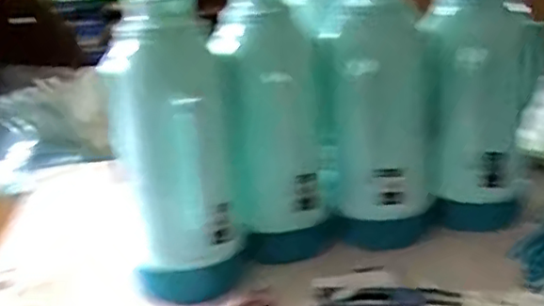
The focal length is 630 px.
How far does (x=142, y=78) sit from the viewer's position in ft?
2.564

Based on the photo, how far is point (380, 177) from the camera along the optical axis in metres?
0.912

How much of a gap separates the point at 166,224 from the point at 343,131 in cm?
33.7

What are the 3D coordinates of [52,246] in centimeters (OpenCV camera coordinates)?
(-35.2, 14.9, 102.1)

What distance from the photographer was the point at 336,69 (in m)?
0.948

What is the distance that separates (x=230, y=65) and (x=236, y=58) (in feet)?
0.053

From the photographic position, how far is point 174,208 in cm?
81.0

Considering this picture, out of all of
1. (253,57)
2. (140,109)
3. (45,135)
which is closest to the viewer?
(140,109)

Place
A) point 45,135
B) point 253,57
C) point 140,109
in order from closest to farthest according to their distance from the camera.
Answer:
point 140,109
point 253,57
point 45,135

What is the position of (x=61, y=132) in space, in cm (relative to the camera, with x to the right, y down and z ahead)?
(-52.5, -5.2, 158.8)

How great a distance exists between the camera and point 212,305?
0.831 m

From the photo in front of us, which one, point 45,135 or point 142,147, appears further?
point 45,135

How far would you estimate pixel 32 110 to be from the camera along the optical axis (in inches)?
62.56

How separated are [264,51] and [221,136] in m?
0.157

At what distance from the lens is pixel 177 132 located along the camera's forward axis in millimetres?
757

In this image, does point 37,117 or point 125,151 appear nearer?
point 125,151

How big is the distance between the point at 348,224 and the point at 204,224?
0.922 ft

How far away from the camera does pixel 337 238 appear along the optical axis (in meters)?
0.998

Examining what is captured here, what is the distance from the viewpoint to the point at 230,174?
2.985 feet

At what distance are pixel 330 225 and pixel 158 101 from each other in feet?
1.162

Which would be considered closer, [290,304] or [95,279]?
[290,304]

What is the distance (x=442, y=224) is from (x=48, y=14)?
166.9cm

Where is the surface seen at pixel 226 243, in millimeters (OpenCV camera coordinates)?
(-60, 119, 839)
